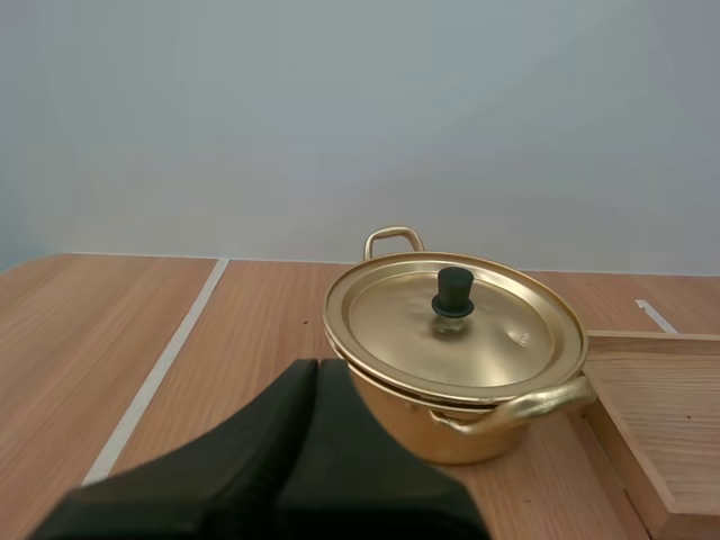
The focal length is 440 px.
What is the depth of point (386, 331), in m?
0.275
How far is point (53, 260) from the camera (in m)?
0.484
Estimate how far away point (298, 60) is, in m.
0.404
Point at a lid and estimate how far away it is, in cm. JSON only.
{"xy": [448, 329], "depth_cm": 27.3}
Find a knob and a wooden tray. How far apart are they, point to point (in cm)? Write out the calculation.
Knob: pixel (453, 304), depth ≈ 28.3 cm
Wooden tray: pixel (654, 419), depth ≈ 30.2 cm
Difference across the image ≈ 16.6 cm
Depth difference = 30.2 − 28.3 = 1.9 cm
Total distance = √(difference across the image² + depth difference²) = √(16.6² + 1.9²) = 16.7 cm
